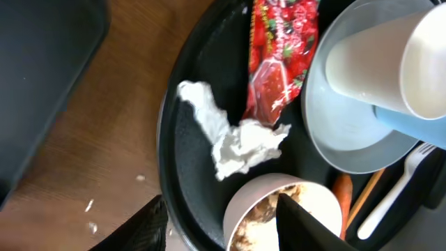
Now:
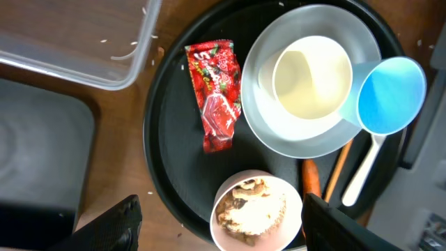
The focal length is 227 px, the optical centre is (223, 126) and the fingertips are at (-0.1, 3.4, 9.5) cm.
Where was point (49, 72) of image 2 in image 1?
out of view
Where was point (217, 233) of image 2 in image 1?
out of view
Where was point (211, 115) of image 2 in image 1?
[260, 86]
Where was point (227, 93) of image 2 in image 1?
[289, 64]
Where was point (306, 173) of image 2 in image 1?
[341, 192]
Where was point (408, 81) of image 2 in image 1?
out of view
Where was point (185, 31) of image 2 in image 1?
out of view
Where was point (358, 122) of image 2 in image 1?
out of view
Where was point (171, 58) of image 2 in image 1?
out of view
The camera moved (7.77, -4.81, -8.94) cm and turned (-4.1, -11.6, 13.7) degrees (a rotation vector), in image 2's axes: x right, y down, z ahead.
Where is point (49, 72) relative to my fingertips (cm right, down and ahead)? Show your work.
Same point in image 1: out of view, so can't triangulate
Depth by eye ≈ 16.8 cm
Right of the camera = (x - centre x) * depth / focal length = (49 - 223) * 16.8 / 227 = -12.9 cm
Down from the camera = (y - centre y) * depth / focal length = (72 - 126) * 16.8 / 227 = -4.0 cm
From the fingertips = (right, down, depth) - fingertips = (-12.9, -4.0, 16.8) - (-0.1, 3.4, 9.5) = (-12.8, -7.4, 7.3) cm
If I closed now, would that point be between the fingertips? no
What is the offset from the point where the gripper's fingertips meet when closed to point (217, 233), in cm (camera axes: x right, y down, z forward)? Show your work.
Same point in image 1: out of view, so can't triangulate
Depth by eye ≈ 28.6 cm
Right of the camera = (x - centre x) * depth / focal length = (217 - 223) * 28.6 / 227 = -0.8 cm
Down from the camera = (y - centre y) * depth / focal length = (233 - 126) * 28.6 / 227 = 13.5 cm
From the fingertips = (right, down, depth) - fingertips = (-0.8, 13.5, 28.6) - (-0.1, 3.4, 9.5) = (-0.7, 10.1, 19.1) cm
If I closed now, would that point be between the fingertips? no
